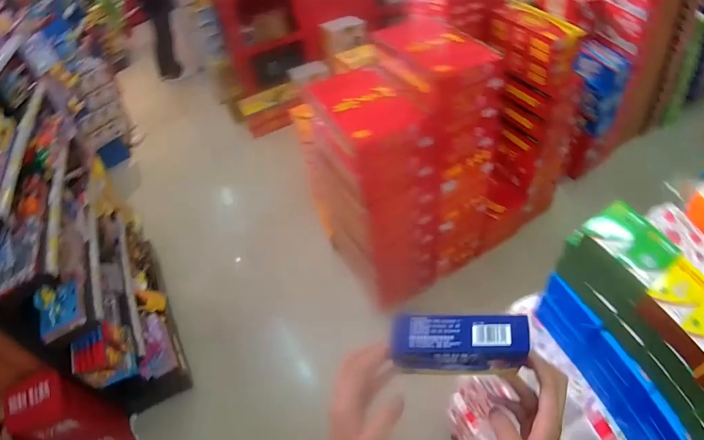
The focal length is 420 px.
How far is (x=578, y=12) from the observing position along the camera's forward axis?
5.559 feet

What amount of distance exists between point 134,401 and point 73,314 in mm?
616

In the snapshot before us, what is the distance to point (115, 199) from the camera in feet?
6.788

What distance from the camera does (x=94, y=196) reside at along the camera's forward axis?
163.9 cm

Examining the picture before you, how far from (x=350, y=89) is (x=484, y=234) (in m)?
0.954

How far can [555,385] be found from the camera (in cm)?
34.0

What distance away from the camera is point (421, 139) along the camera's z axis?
1241 millimetres

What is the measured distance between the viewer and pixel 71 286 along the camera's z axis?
1.190m

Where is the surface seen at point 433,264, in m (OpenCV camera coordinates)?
(0.343, 0.189, 1.748)

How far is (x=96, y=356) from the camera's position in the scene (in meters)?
1.236

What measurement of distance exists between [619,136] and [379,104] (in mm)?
1963

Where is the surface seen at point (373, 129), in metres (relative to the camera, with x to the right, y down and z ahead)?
(0.061, -0.263, 1.196)

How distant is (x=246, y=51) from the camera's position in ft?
7.775

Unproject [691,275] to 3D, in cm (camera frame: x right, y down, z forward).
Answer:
(46.6, 7.8, 43.2)

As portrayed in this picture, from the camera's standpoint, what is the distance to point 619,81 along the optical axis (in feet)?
5.756
